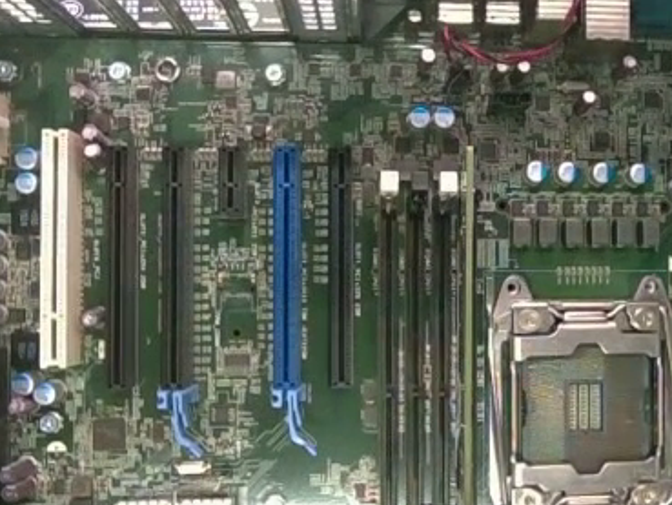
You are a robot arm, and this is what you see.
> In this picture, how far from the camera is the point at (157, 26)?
274 mm
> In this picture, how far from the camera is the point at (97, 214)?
283 mm
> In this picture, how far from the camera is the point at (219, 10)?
257 mm
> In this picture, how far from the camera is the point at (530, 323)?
270 mm
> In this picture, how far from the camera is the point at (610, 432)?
269 mm
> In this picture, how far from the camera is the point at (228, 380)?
279 mm
